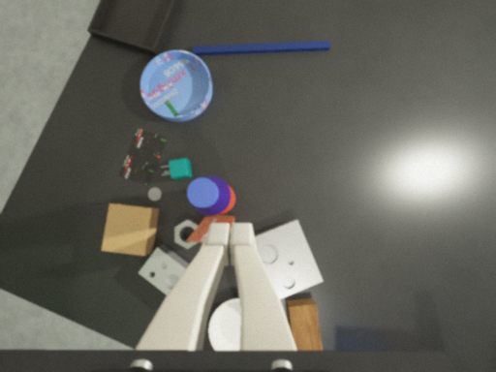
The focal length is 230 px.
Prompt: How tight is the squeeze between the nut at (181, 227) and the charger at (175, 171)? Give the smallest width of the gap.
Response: Around 6.7 cm.

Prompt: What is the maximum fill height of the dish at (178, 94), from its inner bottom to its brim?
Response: Around 1.8 cm.

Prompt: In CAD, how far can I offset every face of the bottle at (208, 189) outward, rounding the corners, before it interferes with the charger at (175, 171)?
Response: Around 3.7 cm.

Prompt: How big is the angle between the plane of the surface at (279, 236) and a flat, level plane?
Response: Around 0°.

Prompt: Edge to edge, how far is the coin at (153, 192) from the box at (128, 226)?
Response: Around 1.2 cm.

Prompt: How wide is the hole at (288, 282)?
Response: Around 1.9 cm.

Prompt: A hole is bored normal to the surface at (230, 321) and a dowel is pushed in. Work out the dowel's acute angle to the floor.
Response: Around 90°.

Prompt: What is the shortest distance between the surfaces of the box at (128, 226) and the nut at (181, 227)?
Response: Around 3.7 cm.

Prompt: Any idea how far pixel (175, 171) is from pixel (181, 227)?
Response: Around 8.6 cm.

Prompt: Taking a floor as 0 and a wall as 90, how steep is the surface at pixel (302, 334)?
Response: Around 0°.

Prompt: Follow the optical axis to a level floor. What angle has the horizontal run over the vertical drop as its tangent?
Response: Around 6°.

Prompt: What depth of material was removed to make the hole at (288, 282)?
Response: Around 0.5 cm.

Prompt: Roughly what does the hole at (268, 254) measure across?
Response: Around 2.9 cm.

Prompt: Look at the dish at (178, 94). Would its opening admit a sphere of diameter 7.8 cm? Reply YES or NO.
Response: YES.

